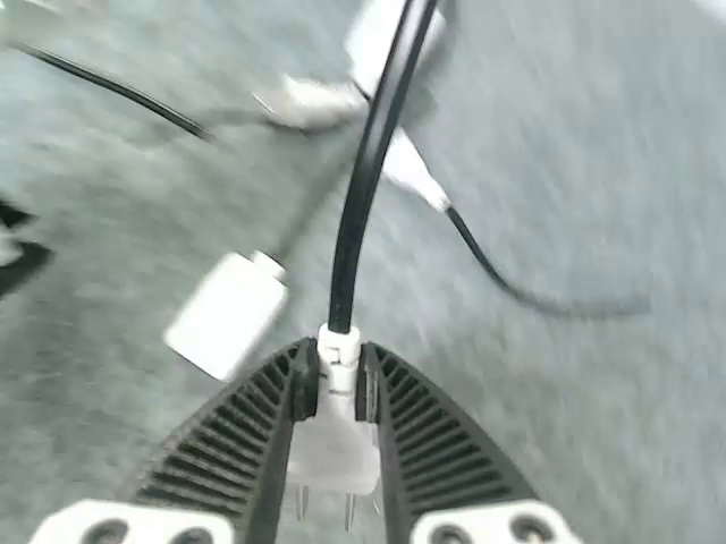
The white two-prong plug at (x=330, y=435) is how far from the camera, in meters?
0.127 m.
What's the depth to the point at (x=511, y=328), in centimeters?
26.3 cm.
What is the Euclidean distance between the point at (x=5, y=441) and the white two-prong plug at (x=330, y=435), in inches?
6.5 in.
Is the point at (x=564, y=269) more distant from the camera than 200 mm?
Yes.
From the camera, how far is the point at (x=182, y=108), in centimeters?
25.8 cm.
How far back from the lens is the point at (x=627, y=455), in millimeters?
258 mm.
